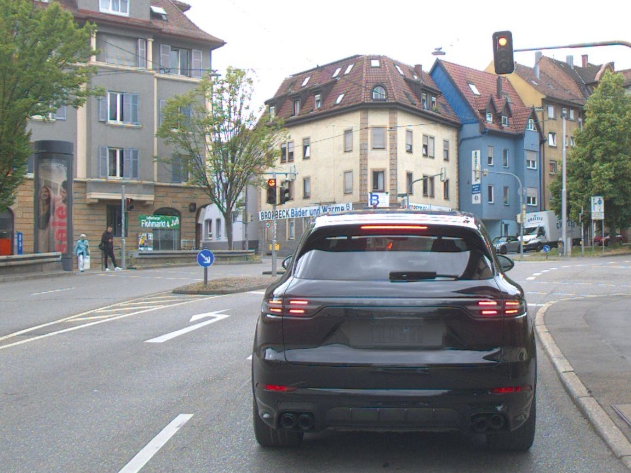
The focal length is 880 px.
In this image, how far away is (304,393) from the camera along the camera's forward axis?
5.60 metres

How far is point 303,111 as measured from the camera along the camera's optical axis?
7562cm

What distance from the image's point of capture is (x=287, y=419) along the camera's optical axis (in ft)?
18.4

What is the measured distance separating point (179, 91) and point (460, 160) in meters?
29.9

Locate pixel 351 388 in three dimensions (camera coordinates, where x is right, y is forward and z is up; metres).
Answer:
(0.22, 5.50, -0.90)

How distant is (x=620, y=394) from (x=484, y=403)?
272cm

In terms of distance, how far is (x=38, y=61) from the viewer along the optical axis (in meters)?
29.1

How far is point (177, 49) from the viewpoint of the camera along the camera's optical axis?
58.1m

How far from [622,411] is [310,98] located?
232ft

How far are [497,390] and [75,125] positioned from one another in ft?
168

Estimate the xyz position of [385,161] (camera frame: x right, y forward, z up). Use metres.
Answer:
(5.51, 68.94, 5.57)

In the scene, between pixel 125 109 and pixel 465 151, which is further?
pixel 465 151

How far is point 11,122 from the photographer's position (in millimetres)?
29762

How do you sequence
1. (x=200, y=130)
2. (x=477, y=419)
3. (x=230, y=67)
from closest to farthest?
(x=477, y=419) → (x=230, y=67) → (x=200, y=130)

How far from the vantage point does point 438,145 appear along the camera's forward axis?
7509 centimetres

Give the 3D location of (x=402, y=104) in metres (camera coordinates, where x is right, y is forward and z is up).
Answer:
(6.90, 69.34, 9.91)

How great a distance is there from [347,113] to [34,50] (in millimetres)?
42225

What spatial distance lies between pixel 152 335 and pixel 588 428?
749 cm

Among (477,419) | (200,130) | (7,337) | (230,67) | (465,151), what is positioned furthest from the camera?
(465,151)

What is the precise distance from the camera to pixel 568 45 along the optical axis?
21113mm

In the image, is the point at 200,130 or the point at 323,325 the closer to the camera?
the point at 323,325

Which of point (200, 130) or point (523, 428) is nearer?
point (523, 428)

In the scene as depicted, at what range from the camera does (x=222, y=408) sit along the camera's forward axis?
7.66 metres
